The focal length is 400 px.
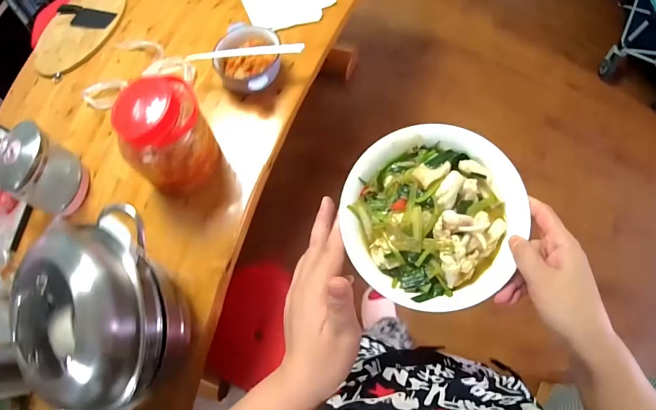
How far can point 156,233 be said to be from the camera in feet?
2.402

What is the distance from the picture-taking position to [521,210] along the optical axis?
0.338m

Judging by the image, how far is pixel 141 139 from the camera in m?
0.575

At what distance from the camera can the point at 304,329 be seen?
32.5cm

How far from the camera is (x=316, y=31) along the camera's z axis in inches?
33.72

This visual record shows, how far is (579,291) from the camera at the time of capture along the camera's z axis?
0.910ft

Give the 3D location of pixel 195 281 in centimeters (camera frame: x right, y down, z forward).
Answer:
(-24.8, 13.3, 69.7)

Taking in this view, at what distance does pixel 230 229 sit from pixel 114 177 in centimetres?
30.5

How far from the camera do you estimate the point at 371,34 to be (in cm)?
185.2

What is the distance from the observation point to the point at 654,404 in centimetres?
23.7

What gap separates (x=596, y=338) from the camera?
26.4 cm

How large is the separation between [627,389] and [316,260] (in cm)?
30.9

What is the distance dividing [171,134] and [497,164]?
0.479 m

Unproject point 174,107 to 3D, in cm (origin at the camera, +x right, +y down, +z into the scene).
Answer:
(-25.1, -16.0, 59.7)

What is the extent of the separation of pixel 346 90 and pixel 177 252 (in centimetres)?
118.7

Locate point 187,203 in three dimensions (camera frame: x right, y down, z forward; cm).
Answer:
(-27.6, -0.9, 74.4)
